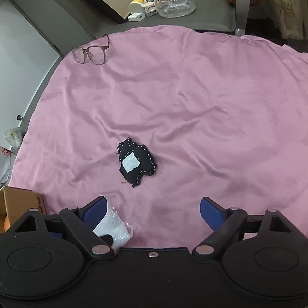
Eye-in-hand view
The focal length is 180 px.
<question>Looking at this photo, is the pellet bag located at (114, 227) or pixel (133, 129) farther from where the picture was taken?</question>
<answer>pixel (133, 129)</answer>
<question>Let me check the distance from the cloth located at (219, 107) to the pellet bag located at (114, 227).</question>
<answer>23.3 centimetres</answer>
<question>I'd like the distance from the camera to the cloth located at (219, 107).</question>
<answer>24.5 centimetres</answer>
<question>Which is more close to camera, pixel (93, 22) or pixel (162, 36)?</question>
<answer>pixel (162, 36)</answer>
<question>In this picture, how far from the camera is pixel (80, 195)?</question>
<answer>27.8 centimetres</answer>
